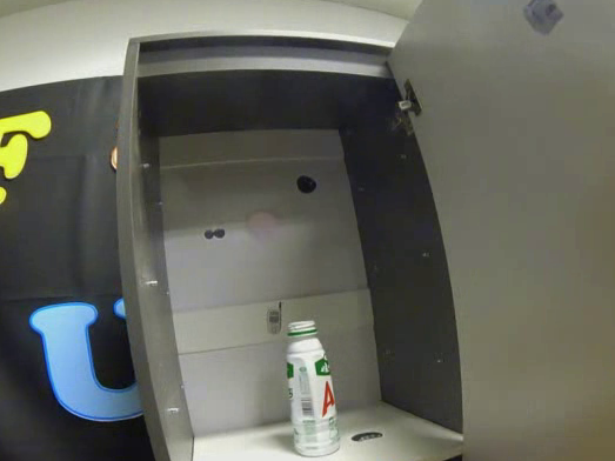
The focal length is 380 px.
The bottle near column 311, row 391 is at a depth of 46.5 cm.
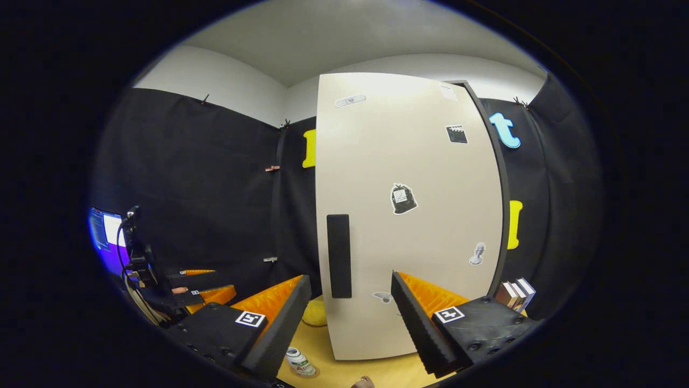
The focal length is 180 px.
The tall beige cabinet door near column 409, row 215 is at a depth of 26.1 cm.
